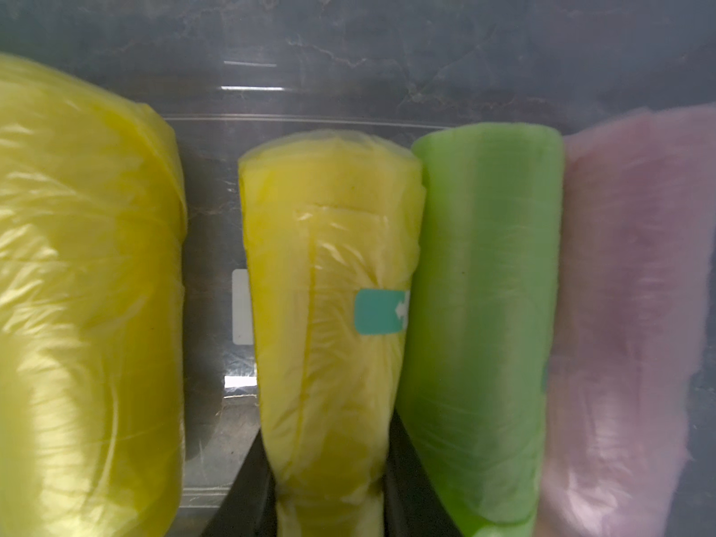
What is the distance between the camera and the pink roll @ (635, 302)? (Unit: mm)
101 mm.
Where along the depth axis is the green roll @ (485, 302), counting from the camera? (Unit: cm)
9.3 cm.
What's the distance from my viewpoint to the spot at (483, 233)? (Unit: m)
0.091 m.
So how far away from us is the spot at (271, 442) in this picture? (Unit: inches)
2.6 in.
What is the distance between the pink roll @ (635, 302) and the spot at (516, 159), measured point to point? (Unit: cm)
5.6 cm.
